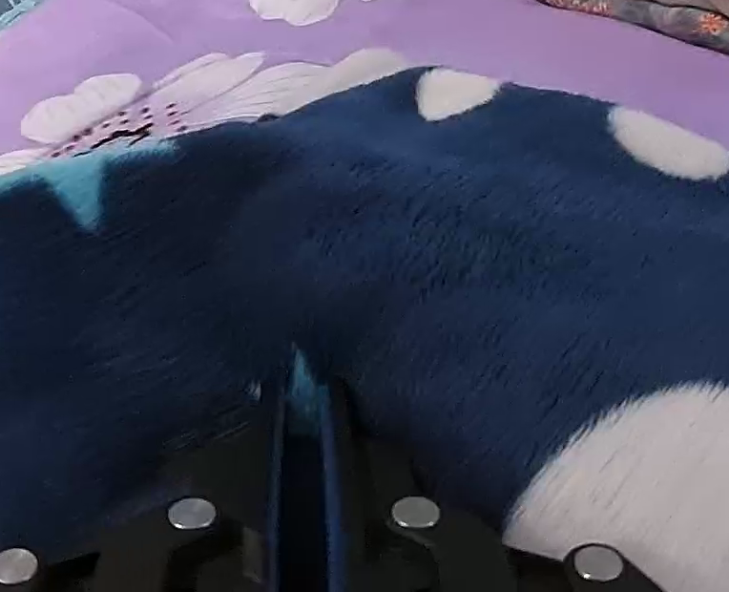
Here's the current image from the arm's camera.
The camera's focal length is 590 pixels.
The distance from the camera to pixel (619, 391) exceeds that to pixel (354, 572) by 1.1 in.
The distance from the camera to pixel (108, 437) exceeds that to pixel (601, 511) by 1.0 in.
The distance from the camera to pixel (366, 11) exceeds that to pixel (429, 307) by 11.3 in.
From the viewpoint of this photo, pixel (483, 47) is 12.6 in away.
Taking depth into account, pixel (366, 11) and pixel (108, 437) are 15.1 in apart.
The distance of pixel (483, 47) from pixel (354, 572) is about 12.4 in.
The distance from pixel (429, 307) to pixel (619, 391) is 1.6 in.
